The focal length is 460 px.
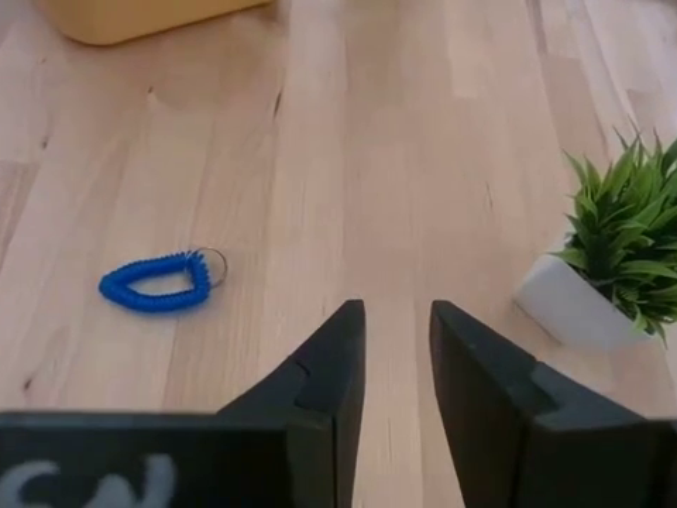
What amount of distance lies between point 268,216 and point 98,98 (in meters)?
0.140

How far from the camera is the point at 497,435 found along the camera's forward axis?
0.068 meters

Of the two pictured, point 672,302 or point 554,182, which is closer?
point 672,302

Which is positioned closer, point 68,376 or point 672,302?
point 672,302

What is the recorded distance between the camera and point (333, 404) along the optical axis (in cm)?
6.3

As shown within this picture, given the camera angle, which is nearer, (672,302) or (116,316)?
(672,302)

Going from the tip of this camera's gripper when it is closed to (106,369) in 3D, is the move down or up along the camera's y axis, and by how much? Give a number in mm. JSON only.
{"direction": "down", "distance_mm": 41}

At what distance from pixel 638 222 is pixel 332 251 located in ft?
0.554

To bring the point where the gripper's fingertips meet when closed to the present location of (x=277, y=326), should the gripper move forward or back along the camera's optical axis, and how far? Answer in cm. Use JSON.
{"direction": "forward", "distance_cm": 15.9}

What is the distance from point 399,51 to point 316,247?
20.7 cm

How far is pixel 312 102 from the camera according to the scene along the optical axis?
34.7 cm

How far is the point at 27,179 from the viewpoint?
0.898 ft

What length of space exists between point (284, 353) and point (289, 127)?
0.163 m

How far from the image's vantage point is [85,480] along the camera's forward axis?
0.120 feet

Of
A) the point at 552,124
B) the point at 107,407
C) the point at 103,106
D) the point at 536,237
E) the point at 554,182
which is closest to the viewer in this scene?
the point at 107,407

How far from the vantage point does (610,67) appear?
45.3cm

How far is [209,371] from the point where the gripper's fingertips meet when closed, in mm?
169

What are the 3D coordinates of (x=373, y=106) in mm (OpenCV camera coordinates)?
(27, -115, 359)

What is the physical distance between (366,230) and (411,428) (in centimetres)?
12.7

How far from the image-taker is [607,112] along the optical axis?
1.379 feet

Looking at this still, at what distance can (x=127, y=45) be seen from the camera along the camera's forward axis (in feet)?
1.093

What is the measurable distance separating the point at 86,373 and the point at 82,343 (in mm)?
16

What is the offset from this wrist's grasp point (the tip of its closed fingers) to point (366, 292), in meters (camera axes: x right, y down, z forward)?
(0.003, 0.006, 0.180)

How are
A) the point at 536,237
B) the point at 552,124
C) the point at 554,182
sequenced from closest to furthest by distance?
1. the point at 536,237
2. the point at 554,182
3. the point at 552,124

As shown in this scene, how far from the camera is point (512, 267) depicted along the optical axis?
1.054 feet

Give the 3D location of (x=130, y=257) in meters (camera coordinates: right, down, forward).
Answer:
(-0.119, 0.002, 0.266)

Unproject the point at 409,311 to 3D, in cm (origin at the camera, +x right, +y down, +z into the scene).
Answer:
(4.5, 3.6, 29.0)
